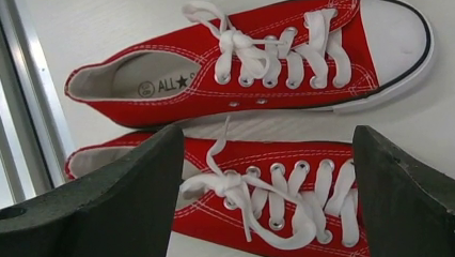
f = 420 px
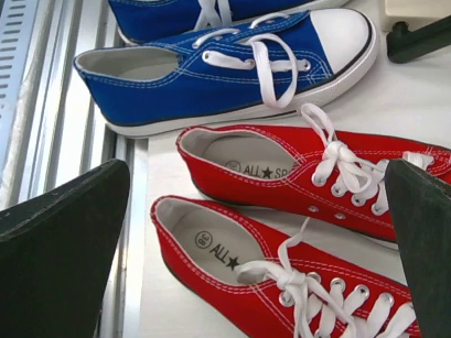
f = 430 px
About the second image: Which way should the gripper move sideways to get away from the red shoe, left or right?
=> Left.
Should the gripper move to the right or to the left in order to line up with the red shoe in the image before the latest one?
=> Right.
